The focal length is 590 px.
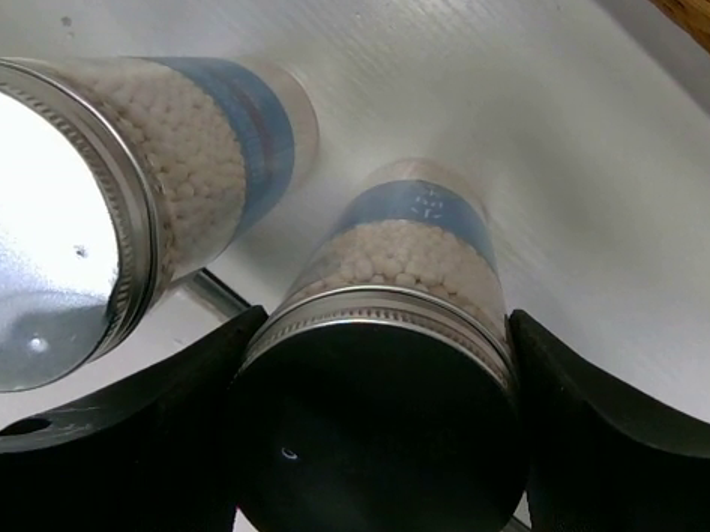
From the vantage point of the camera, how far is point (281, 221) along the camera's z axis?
253mm

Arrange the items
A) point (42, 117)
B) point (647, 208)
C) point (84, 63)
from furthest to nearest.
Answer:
point (647, 208) > point (84, 63) > point (42, 117)

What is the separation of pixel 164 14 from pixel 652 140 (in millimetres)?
195

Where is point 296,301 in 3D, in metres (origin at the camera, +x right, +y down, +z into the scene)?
(-0.011, 0.007, 0.117)

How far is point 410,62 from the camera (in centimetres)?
22.2

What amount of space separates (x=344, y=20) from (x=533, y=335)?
153 millimetres

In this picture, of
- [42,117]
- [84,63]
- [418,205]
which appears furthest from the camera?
[418,205]

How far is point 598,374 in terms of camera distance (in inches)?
3.75

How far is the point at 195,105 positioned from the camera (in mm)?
142

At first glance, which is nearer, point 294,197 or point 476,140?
point 476,140

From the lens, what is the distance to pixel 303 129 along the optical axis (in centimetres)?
21.5

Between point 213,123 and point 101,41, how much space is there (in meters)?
0.126

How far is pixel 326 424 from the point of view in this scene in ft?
0.346

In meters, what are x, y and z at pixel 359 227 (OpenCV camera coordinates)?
(0.001, -0.010, 0.151)

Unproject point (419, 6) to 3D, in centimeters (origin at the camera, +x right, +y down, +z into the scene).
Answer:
(2.4, -9.7, 21.4)

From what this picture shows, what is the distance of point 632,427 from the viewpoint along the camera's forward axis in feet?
0.241

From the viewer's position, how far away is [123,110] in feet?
0.374

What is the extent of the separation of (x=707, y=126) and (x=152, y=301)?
0.676ft

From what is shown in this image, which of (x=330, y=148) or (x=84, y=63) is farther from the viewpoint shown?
(x=330, y=148)

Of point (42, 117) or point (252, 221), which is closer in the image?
point (42, 117)

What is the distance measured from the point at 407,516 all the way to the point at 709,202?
0.186 m

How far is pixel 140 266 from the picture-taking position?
109 millimetres

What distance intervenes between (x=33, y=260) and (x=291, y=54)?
0.500 feet
